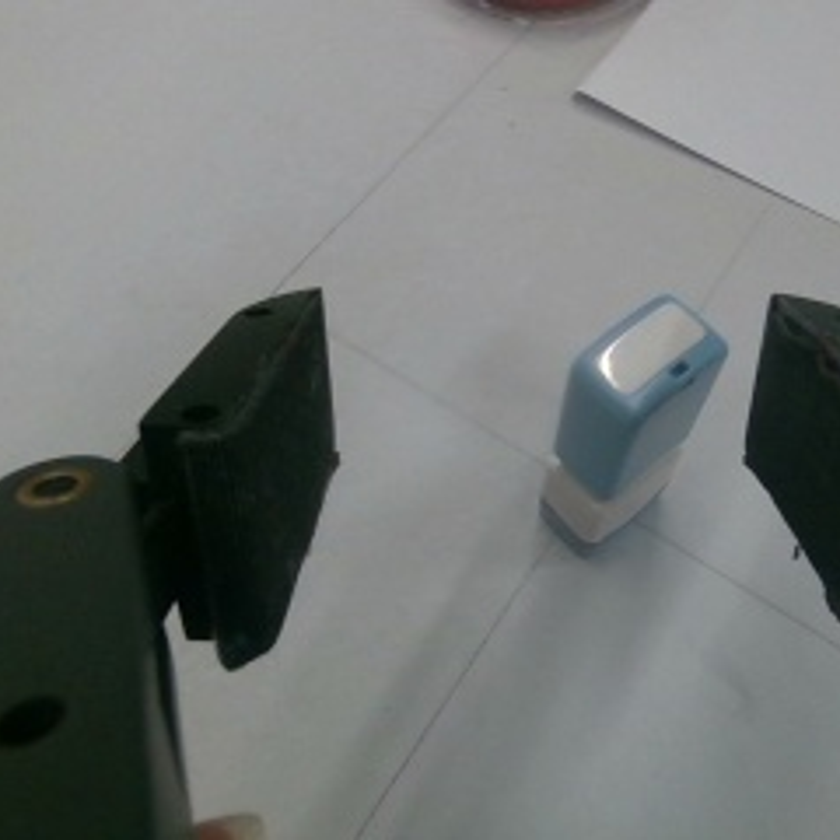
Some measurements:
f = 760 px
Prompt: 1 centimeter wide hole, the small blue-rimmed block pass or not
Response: No.

